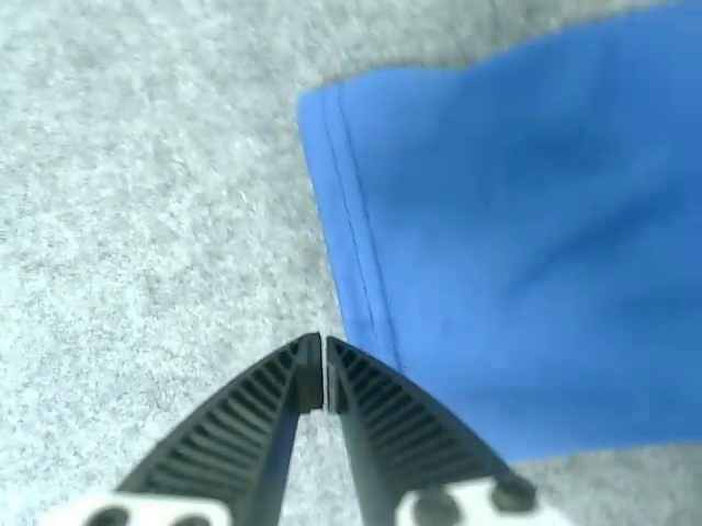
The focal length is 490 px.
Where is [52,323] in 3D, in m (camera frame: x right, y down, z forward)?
(-0.133, 0.027, 0.224)

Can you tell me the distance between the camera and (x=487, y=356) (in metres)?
0.176

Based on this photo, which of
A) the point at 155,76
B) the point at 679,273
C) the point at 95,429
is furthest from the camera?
the point at 95,429

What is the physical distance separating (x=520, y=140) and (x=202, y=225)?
12.8 cm

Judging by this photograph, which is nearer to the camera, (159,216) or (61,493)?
(159,216)

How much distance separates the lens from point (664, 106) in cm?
16.0

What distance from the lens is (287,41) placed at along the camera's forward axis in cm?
19.4

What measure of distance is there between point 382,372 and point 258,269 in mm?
102

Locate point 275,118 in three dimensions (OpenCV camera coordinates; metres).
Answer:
(-0.029, -0.058, 0.198)

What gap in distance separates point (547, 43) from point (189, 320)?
6.92 inches

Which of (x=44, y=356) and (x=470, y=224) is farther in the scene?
(x=44, y=356)

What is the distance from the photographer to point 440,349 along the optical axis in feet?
0.584

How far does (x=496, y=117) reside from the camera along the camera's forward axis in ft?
0.559

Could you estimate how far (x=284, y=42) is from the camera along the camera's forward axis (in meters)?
0.194

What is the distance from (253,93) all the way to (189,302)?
91mm

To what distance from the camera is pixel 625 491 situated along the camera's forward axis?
189mm

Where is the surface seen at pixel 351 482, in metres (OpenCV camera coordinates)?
(0.001, 0.091, 0.207)

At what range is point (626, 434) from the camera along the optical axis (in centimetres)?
17.6

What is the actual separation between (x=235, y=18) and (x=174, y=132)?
5.1cm

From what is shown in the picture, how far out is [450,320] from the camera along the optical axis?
0.177m

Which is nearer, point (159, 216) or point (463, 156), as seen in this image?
point (463, 156)

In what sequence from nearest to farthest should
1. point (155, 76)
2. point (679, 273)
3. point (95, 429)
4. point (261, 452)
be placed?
1. point (261, 452)
2. point (679, 273)
3. point (155, 76)
4. point (95, 429)

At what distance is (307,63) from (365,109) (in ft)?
0.102
